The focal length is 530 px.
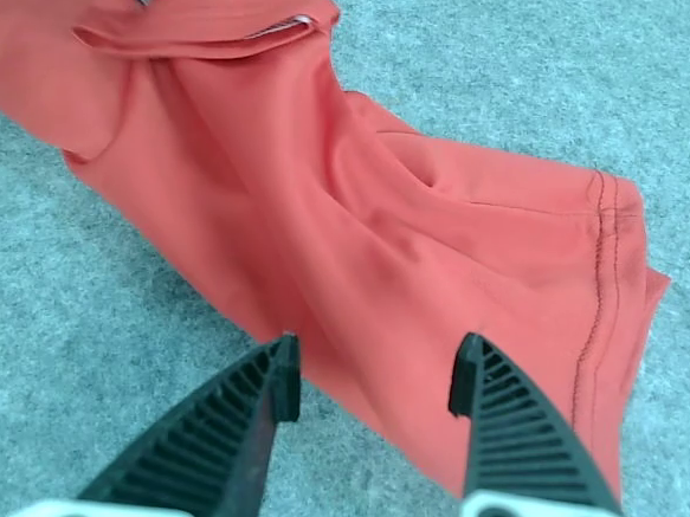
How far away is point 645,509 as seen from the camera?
0.620ft

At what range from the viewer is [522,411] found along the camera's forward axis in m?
0.10

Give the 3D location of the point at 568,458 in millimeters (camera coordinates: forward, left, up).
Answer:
(86, -36, -33)

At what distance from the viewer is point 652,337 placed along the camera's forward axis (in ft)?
0.70

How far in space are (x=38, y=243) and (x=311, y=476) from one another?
0.461ft

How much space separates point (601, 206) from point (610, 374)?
72 mm

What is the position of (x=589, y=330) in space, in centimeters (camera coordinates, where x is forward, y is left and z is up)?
(20.1, -9.4, -2.8)

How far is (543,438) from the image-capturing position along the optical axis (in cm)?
9.1

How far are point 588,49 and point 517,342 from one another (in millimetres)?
177

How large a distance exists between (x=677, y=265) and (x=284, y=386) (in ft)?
0.64

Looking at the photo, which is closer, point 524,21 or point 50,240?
point 50,240

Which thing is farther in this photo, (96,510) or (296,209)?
(296,209)

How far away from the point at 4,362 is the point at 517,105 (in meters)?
0.24

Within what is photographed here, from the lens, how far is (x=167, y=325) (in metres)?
0.21

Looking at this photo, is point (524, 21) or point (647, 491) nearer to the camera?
point (647, 491)

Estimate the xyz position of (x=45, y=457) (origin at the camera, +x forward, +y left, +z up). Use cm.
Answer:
(18.7, 10.2, -6.8)

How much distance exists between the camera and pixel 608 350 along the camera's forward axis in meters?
0.20

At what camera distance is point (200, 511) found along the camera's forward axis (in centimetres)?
8.1

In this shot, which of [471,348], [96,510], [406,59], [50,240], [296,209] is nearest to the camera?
[96,510]

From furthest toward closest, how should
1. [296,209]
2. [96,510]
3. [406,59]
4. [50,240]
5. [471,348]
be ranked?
[406,59] → [50,240] → [296,209] → [471,348] → [96,510]

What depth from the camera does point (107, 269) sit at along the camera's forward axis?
0.21m

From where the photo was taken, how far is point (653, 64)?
276mm
